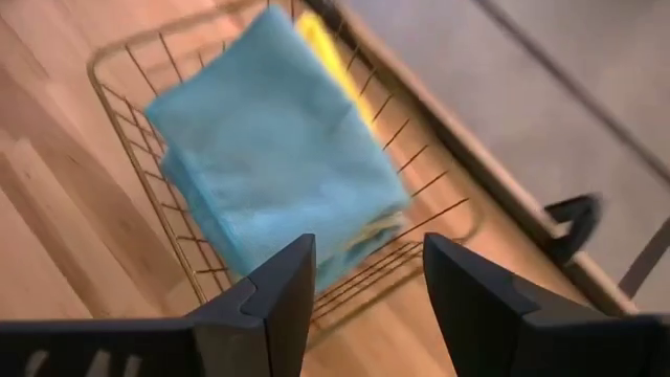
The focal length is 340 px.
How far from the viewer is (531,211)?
15.67 inches

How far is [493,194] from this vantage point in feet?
1.339

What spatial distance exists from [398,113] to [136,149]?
304mm

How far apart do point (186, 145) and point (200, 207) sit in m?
0.055

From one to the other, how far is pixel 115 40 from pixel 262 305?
45.9 cm

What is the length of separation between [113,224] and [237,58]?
213 millimetres

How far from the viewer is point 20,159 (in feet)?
1.123

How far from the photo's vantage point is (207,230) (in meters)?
0.256

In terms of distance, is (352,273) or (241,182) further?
(352,273)

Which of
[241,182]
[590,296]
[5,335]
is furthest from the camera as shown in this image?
[590,296]

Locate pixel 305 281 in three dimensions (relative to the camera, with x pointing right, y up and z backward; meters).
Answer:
(-0.009, -0.023, -0.085)

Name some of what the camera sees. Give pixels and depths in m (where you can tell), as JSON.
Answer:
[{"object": "blue towel", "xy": [271, 167], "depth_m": 0.269}, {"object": "yellow towel", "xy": [326, 58]}]

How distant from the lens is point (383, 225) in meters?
0.281

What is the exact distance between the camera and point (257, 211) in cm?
25.2

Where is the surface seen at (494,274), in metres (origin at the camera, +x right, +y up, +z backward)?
(0.034, -0.019, -0.075)

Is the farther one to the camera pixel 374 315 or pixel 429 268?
pixel 374 315

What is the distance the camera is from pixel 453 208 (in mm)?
401

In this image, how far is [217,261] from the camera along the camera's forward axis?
1.134ft
